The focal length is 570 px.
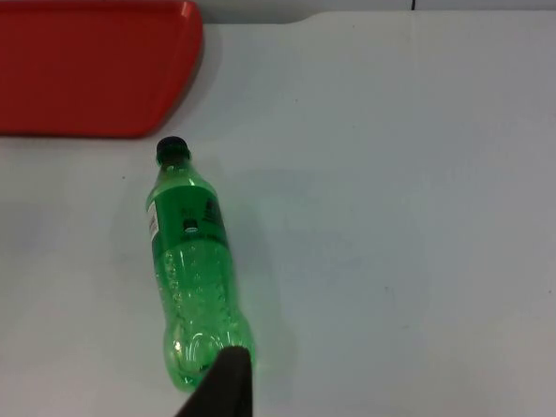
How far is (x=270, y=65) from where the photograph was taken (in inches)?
26.54

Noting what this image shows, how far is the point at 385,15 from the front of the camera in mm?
733

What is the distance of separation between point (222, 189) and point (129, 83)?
204 mm

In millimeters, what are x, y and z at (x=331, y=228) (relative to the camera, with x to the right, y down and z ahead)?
(47, 17, 505)

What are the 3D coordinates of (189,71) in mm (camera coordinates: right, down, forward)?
(-98, -152, 642)

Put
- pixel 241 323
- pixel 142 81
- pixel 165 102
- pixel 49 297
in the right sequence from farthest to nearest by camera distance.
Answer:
pixel 142 81
pixel 165 102
pixel 49 297
pixel 241 323

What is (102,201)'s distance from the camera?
0.540 metres

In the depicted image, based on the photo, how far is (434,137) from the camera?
577mm

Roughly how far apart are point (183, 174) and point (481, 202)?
0.870 ft

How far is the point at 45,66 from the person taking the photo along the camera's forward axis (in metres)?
0.688

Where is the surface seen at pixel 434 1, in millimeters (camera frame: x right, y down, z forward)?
(195, -258, 728)

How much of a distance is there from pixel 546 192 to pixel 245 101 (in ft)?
1.036

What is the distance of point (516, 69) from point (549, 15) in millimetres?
128

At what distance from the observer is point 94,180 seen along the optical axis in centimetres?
55.9

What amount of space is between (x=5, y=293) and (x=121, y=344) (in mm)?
117

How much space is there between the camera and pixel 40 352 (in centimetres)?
43.7

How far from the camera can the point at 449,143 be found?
57.0cm

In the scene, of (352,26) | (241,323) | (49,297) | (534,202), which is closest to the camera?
(241,323)

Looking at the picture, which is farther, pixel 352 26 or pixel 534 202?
pixel 352 26

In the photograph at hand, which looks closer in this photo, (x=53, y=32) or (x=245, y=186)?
(x=245, y=186)

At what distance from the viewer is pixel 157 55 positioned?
69.2 centimetres

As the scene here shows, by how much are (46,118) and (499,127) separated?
472 mm

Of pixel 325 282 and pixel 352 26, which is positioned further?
pixel 352 26
